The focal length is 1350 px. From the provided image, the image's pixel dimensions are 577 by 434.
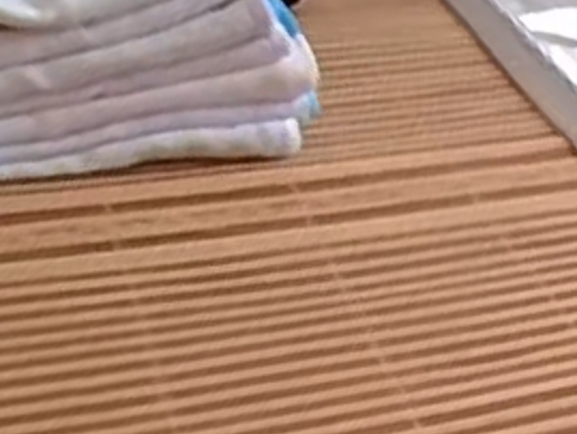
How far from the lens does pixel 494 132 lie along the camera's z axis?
2.064 feet

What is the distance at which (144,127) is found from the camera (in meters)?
0.596

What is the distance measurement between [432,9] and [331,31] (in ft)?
0.198

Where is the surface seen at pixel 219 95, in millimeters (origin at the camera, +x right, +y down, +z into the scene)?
(-29, -52, 597)

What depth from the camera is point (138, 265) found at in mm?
543

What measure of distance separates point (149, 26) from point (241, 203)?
81 mm

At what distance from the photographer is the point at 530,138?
2.045 ft

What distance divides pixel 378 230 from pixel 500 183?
0.066 meters

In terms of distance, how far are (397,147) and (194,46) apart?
4.12 inches

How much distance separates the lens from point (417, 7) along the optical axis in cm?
75.4

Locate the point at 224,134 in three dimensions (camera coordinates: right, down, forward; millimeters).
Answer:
(-27, -36, 606)

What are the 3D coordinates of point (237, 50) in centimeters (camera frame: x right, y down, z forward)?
(-2.1, -7.0, 58.8)

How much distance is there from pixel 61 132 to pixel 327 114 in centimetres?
12.7

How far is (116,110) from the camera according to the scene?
0.589 meters

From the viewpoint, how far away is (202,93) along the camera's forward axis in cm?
59.4

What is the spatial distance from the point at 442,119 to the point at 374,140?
40mm

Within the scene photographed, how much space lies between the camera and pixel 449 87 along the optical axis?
673mm

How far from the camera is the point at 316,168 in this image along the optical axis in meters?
0.599
